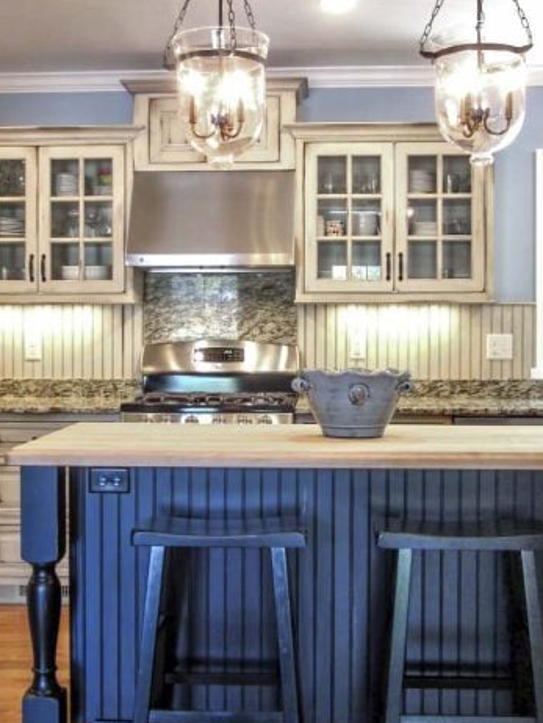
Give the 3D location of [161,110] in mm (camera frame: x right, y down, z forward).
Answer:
(-533, -1223, 4549)

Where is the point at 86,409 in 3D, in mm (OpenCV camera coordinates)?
(-835, 215, 4243)

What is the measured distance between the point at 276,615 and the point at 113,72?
334cm

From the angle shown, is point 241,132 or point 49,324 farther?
point 49,324

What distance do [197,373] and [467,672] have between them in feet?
8.17

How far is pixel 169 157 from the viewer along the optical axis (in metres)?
4.54

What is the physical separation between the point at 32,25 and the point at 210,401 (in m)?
1.86

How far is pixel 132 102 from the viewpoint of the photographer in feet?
16.0

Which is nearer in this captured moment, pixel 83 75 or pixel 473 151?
pixel 473 151

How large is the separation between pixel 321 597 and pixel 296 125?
8.47 ft

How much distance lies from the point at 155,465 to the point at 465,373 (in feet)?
9.03

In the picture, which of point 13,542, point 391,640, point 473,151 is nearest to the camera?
point 391,640

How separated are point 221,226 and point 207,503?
2.15m

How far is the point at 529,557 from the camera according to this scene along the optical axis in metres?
2.30

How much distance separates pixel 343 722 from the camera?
2.65 meters

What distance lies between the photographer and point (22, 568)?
4.33m

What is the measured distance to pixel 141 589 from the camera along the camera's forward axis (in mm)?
2626

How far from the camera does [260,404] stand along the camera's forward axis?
4280 mm

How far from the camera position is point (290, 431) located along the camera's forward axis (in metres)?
2.80

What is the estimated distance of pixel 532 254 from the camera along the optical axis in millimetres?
4836

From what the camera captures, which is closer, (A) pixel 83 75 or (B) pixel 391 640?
(B) pixel 391 640

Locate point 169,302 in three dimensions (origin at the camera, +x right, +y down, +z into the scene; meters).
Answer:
(-0.53, -0.31, 4.87)

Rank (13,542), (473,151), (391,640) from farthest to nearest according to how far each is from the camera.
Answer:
1. (13,542)
2. (473,151)
3. (391,640)
